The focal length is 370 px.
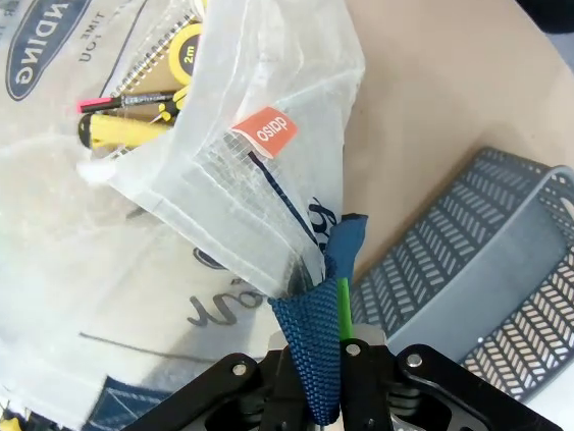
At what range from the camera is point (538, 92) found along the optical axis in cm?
31.6

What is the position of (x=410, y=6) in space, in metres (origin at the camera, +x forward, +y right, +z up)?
(0.308, 0.120, 0.203)

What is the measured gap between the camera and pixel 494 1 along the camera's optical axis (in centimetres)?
29.3

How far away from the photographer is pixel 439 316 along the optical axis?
1.309 feet

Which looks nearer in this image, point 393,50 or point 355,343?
point 355,343

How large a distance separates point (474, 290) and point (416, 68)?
25.4cm

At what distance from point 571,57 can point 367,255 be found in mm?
328

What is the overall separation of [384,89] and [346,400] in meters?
0.313

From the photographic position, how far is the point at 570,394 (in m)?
0.431

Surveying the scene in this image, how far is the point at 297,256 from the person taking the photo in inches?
4.64

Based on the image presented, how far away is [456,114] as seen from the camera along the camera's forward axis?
0.336 metres

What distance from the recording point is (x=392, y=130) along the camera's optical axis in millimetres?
347

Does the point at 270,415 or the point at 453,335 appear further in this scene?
the point at 453,335

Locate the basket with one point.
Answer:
[440, 241]

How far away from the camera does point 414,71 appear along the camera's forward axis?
0.327 m

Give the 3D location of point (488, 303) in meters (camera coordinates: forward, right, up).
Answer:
(0.390, 0.241, -0.103)
